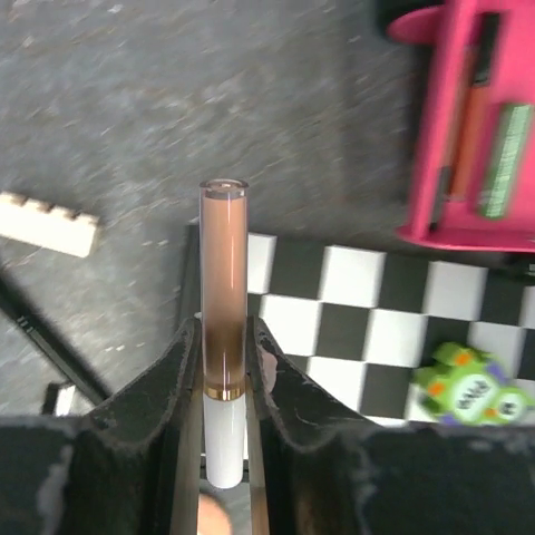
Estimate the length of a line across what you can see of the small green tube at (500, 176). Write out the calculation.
Real size ≈ 6.6 cm
Endpoints: (489, 218), (520, 103)
Size in the image = sqrt((520 - 489)^2 + (218 - 103)^2) = 119 px
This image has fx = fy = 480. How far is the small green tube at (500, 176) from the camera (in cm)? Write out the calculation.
Distance from the camera = focal length * real size / size in the image = 480 * 6.6 / 119 = 26.6 cm
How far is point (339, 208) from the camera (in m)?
0.339
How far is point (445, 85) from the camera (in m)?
0.248
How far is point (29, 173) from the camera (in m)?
0.313
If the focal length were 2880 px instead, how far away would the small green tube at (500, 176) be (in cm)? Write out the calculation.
Distance from the camera = focal length * real size / size in the image = 2880 * 6.6 / 119 = 159.7 cm
